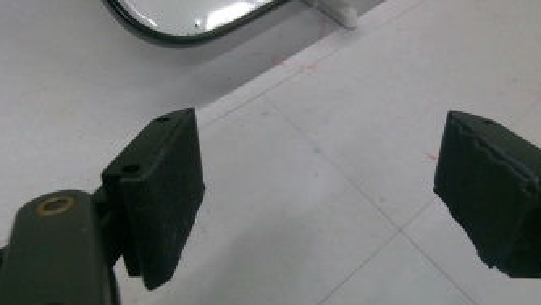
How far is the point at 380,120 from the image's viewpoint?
170 mm

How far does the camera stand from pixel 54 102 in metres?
0.18

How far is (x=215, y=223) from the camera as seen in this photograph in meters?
0.14

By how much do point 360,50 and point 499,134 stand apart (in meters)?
0.12

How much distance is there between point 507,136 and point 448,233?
66mm

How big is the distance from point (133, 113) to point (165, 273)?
112 mm

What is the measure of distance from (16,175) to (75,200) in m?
0.10

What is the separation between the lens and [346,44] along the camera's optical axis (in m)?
0.20

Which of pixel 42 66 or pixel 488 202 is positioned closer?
pixel 488 202

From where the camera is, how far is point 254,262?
0.13 m

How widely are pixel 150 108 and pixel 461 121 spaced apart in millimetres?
139

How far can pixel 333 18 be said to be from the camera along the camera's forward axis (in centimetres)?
21.1

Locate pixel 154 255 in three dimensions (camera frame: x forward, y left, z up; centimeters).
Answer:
(8.0, 2.6, -2.3)

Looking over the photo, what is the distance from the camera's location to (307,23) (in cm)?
21.0

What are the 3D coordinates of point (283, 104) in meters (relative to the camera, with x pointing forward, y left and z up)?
(0.176, -0.007, 0.024)

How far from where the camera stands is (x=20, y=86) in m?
0.19

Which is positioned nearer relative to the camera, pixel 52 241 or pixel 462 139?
pixel 52 241

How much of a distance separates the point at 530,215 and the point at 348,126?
10.3cm

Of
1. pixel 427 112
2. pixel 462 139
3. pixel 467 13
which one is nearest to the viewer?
pixel 462 139

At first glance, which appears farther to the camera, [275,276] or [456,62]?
[456,62]

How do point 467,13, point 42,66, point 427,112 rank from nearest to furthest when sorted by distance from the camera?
point 427,112, point 42,66, point 467,13

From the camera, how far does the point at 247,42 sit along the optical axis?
0.663 ft

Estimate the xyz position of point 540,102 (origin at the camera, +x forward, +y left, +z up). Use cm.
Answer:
(17.5, -14.3, 2.7)
